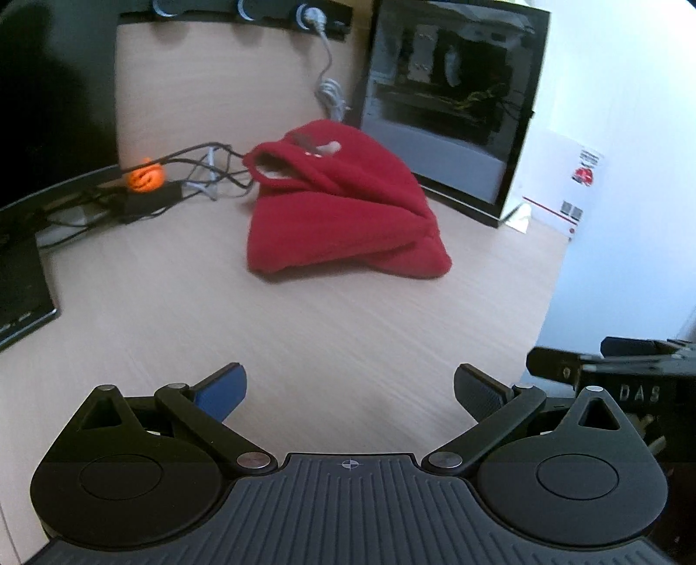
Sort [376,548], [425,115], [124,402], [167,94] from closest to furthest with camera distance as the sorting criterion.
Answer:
[376,548], [124,402], [167,94], [425,115]

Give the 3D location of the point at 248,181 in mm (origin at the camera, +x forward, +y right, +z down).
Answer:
(535, -180, -193)

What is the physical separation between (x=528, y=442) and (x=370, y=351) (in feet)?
0.662

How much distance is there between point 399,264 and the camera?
36.3cm

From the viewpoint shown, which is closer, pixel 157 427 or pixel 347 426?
pixel 157 427

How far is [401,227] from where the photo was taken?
344 mm

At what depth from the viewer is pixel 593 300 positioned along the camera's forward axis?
0.612 metres

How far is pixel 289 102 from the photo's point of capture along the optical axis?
1.878 ft

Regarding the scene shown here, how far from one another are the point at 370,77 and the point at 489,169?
31.2cm

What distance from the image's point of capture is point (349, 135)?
16.41 inches

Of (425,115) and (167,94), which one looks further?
(425,115)

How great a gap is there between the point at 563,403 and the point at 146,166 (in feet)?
1.635

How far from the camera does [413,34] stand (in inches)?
18.86

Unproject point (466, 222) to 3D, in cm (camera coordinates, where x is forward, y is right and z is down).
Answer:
(54.8, 20.6, -12.2)

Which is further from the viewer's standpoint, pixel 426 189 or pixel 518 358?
pixel 426 189

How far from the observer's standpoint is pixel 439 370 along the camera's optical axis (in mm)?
255

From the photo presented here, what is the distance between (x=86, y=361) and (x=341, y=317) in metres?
0.228

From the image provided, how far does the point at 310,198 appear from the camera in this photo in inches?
14.12

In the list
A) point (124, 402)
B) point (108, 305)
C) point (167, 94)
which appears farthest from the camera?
point (167, 94)

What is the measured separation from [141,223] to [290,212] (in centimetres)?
23.1

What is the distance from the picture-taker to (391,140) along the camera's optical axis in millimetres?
620

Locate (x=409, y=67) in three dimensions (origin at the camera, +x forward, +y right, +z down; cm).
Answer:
(52.2, 11.4, -43.8)

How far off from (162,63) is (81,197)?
236 millimetres
